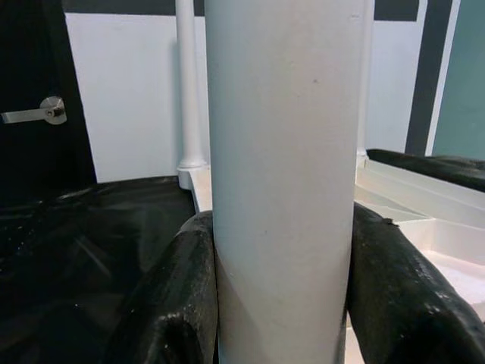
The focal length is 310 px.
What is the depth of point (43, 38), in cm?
57.0
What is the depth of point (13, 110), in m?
0.631
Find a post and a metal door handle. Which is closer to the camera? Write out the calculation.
Post: at (283, 57), depth ≈ 6.2 cm
Metal door handle: at (51, 110), depth ≈ 63.9 cm
Compare the depths: 6.2 < 63.9
Closer: post
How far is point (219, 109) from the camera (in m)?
0.071
